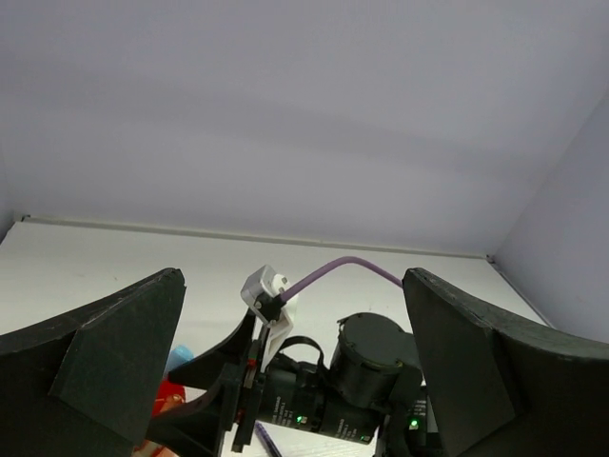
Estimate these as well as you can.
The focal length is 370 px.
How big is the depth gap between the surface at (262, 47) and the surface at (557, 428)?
568 millimetres
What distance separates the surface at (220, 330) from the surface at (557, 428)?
568 millimetres
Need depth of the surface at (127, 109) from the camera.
637 millimetres
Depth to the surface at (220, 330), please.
588 millimetres
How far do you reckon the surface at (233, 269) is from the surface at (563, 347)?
675 millimetres
